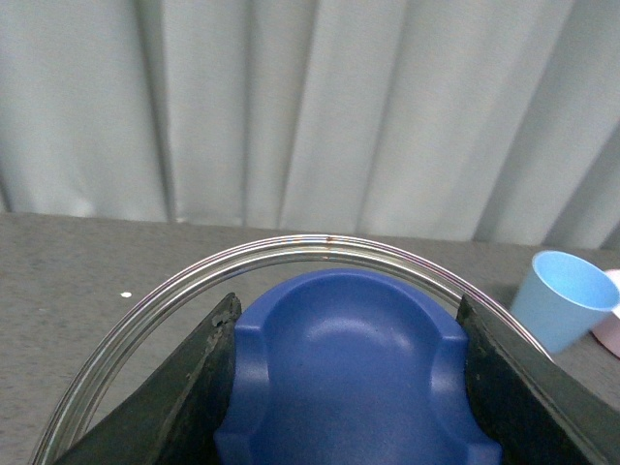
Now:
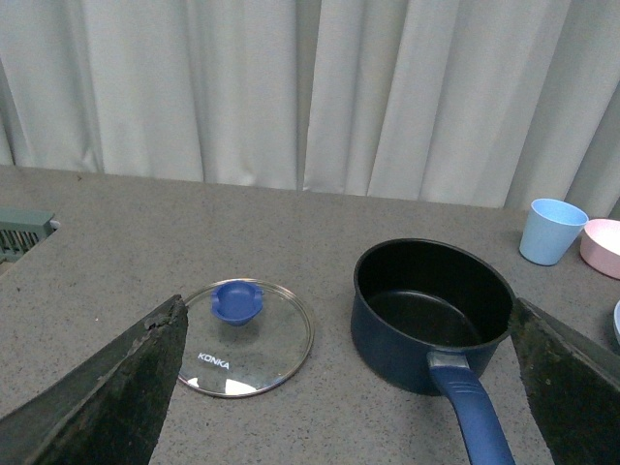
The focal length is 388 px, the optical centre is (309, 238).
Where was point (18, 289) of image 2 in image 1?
out of view
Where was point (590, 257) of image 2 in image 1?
[607, 334]
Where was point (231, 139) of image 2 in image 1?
[38, 143]
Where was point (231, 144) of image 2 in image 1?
[41, 153]
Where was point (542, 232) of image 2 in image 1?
[551, 313]
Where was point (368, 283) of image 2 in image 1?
out of view
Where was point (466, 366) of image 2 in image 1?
out of view
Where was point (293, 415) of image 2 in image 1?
out of view
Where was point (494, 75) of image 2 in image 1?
[477, 45]
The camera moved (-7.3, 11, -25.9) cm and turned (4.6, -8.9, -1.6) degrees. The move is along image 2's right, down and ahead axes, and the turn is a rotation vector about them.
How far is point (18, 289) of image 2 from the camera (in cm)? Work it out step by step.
Same point in image 1: out of view, so can't triangulate
Estimated depth ≈ 47.9 cm
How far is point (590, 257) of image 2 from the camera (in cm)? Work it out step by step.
Same point in image 1: (607, 334)
Lens distortion: small
With the camera's turn undone = (607, 334) rotated by (-4.6, 8.9, 1.6) degrees = (723, 396)
Disparity in y = 396 − 257 = 139 px
Pixels from centre = 396 − 238 = 158 px
Depth = (focal length × move down − pixels from centre × move ahead) ÷ disparity = (388 × 11 − 158 × (-25.9)) ÷ 139 = (4268 − (-4092.2)) ÷ 139 = 8360.2 ÷ 139 = 60.1 cm
